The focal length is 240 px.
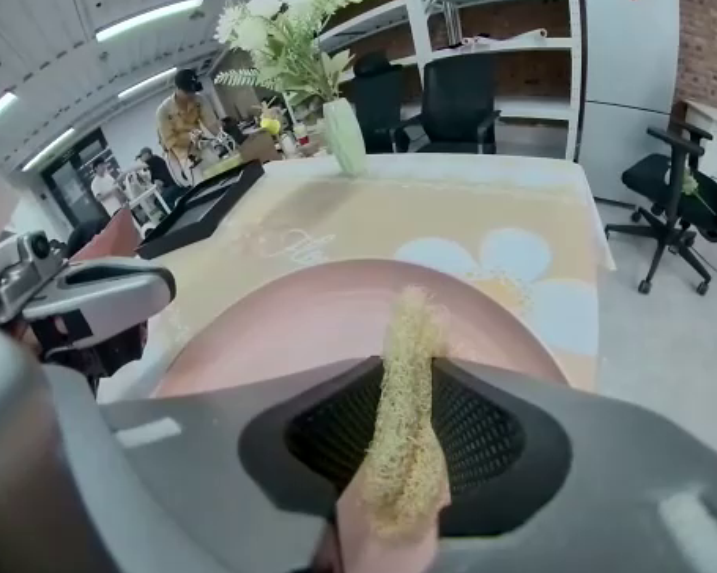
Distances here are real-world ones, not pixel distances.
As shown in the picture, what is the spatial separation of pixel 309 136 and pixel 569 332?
1555 mm

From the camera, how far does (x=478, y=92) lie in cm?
90.5

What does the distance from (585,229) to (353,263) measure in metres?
0.210

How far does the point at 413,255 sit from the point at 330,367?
134mm

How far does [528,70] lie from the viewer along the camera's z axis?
3.330 ft

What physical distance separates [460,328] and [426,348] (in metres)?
0.034

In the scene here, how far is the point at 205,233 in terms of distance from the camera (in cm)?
40.2

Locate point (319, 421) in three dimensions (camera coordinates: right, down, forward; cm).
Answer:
(-1.3, 4.3, 7.4)

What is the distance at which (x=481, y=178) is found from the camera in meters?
0.252

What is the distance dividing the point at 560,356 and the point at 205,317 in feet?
1.042

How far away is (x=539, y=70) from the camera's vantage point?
957 millimetres

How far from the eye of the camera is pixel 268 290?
0.624 ft

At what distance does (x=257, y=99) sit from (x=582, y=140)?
428.1cm

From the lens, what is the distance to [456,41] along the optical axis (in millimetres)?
1184

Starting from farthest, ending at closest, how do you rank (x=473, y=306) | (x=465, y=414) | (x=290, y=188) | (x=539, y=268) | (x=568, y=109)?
(x=568, y=109) > (x=290, y=188) > (x=539, y=268) > (x=473, y=306) > (x=465, y=414)

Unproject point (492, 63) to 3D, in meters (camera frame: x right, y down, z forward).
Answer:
(0.672, -1.180, 0.787)

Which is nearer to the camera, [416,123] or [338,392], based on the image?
[338,392]

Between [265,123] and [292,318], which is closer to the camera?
[292,318]

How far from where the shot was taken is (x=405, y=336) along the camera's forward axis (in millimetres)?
117

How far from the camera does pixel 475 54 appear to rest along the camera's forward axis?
82.4cm

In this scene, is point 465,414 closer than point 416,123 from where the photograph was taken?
Yes

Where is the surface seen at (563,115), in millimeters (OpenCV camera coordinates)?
(1173, -972, 830)

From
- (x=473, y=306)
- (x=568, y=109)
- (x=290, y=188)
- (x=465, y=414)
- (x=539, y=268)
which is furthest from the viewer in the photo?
(x=568, y=109)
